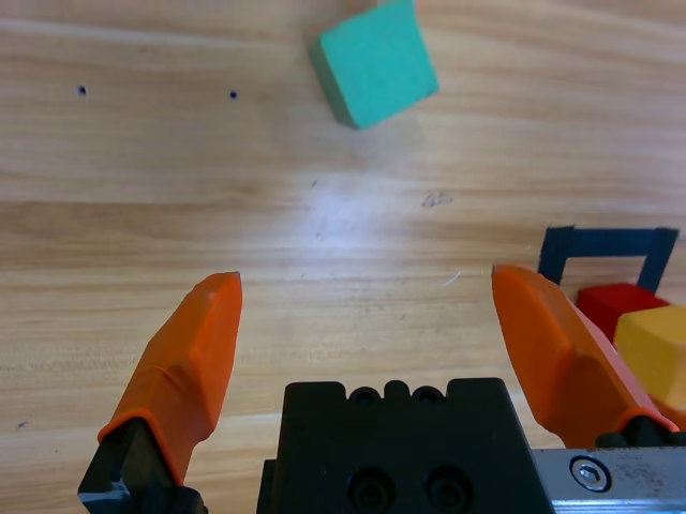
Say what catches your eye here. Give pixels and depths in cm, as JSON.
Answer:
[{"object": "green block", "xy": [375, 62], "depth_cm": 17.0}, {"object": "tape rectangle", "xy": [557, 248], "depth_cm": 27.0}]

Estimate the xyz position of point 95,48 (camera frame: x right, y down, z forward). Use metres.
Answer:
(-0.109, -0.094, 0.185)

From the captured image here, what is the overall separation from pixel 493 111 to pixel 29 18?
222 mm

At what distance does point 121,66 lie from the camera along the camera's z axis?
0.620ft

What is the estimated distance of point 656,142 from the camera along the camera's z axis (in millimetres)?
255

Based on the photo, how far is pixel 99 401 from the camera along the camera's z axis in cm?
24.8

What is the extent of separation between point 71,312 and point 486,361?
259 mm

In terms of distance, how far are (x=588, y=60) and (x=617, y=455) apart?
0.230 meters

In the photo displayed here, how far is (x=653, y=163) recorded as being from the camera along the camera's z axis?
0.259m

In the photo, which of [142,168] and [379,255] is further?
[379,255]

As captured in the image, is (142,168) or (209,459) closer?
(142,168)

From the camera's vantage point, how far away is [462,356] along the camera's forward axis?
288 mm

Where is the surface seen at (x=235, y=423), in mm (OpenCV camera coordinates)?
(-69, 106, 273)

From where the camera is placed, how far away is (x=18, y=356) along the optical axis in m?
0.229

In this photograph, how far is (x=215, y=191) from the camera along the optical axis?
0.217 meters

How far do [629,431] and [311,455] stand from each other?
0.062 m

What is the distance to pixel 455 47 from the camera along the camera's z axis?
213mm
